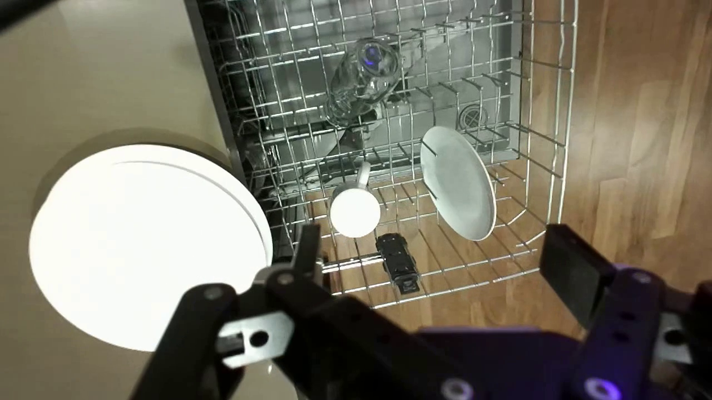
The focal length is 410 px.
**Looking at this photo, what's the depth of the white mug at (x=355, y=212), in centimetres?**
65.8 cm

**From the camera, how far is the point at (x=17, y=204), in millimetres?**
367 mm

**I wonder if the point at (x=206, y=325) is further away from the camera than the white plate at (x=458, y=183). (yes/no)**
No

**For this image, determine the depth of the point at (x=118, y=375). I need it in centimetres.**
45.5 cm

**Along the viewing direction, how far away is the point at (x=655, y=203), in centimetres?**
159.6 cm

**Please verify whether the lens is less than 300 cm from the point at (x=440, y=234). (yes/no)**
Yes

